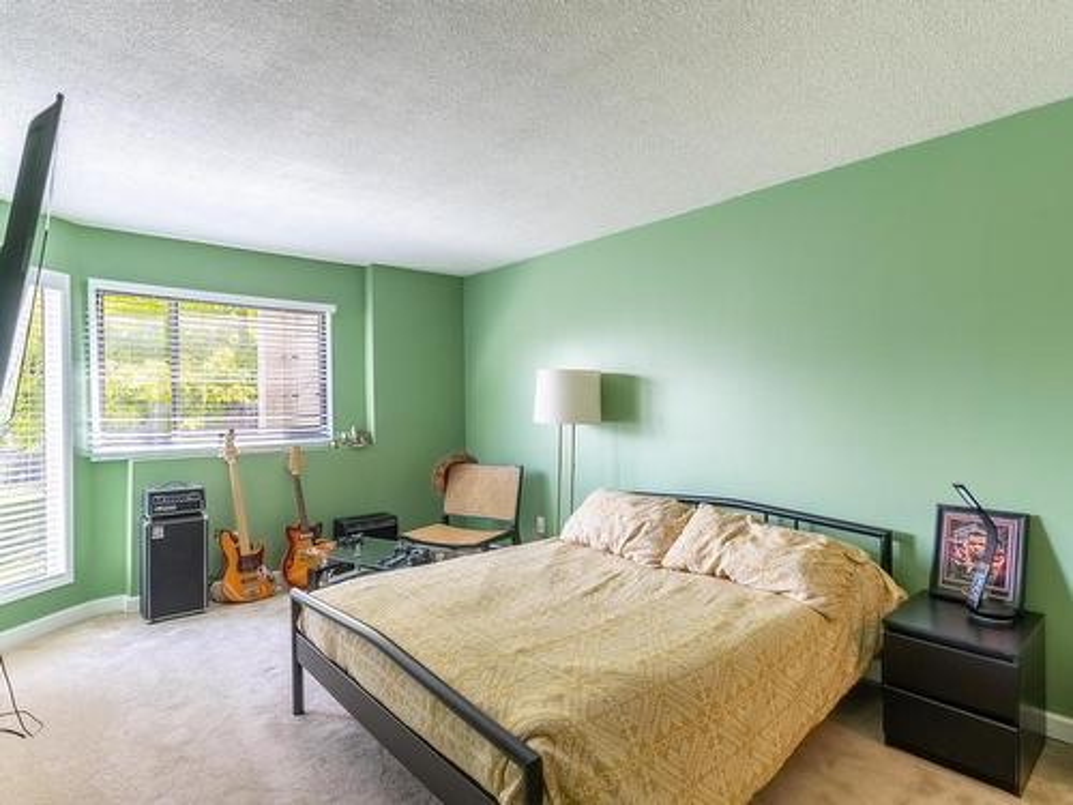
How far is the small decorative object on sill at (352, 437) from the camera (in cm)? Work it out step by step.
Opposite edges: (332, 440), (373, 441)
Physical size: about 33.3 cm
Apparent size = sqrt((373 - 332)^2 + (441 - 440)^2) = 41 px
Focal length: about 600 px
Distance from the camera = focal length * physical size / apparent size = 600 * 33.3 / 41 = 487.3 cm
